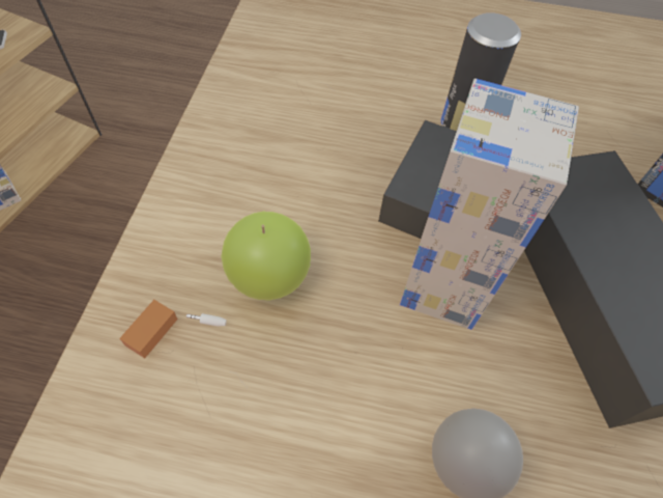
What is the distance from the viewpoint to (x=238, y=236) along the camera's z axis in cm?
45.2

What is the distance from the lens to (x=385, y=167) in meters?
0.594

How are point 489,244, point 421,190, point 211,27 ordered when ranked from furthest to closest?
point 211,27, point 421,190, point 489,244

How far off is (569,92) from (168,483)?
63.5 centimetres

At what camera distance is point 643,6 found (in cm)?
80.6

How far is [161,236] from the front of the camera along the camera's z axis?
53.3 cm

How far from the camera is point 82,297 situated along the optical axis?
4.312ft

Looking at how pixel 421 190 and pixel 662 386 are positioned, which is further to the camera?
pixel 421 190

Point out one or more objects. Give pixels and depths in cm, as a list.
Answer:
- block [148,328]: 46.1 cm
- ball [477,454]: 36.9 cm
- plug [208,320]: 47.6 cm
- can [481,60]: 52.6 cm

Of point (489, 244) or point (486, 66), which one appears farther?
point (486, 66)

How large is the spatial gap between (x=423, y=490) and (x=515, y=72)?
53.3cm

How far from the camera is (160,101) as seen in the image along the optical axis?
1700 millimetres

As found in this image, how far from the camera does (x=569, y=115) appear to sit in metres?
0.342

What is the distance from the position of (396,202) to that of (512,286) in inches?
5.55

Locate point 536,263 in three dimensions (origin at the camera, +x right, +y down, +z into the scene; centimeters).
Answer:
(20.2, 1.4, 52.0)

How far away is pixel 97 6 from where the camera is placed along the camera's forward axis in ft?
6.416

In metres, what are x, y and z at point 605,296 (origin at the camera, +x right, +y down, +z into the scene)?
(0.228, 0.039, 0.438)

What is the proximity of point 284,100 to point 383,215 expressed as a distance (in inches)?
8.46
